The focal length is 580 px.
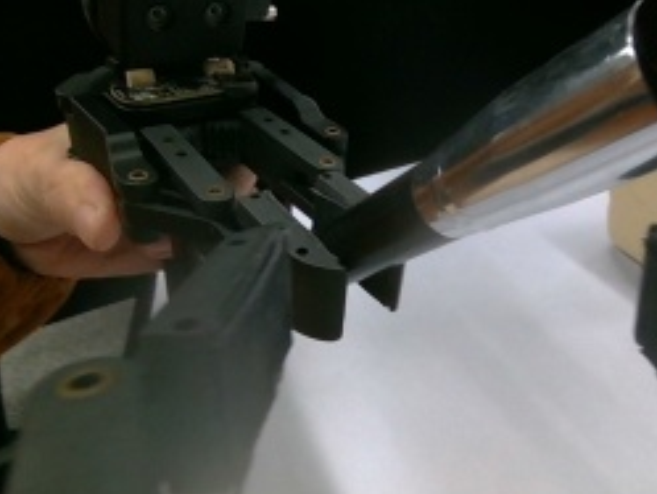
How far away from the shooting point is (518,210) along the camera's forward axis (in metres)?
0.104

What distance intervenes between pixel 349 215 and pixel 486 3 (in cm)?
79.5

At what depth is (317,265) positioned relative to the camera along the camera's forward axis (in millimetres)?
139

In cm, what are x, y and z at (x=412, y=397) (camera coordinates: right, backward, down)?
(4.2, -27.8, 7.3)

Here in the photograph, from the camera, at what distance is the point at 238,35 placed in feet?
0.668

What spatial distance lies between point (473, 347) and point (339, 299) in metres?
0.175

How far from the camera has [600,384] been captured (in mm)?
254

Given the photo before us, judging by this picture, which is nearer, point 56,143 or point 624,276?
point 56,143

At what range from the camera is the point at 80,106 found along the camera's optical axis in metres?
0.186

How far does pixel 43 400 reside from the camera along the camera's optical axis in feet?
0.233

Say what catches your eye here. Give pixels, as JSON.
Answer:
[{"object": "silver collar", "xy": [542, 141]}]

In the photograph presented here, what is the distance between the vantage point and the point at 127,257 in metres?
0.238

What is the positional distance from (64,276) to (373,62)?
67.4 centimetres

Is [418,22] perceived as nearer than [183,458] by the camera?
No

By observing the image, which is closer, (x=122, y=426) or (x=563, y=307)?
(x=122, y=426)

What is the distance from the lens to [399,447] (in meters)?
0.255

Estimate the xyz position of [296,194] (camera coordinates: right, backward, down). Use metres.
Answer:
(-0.010, -0.193, -0.018)

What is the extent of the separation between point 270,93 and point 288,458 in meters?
0.161
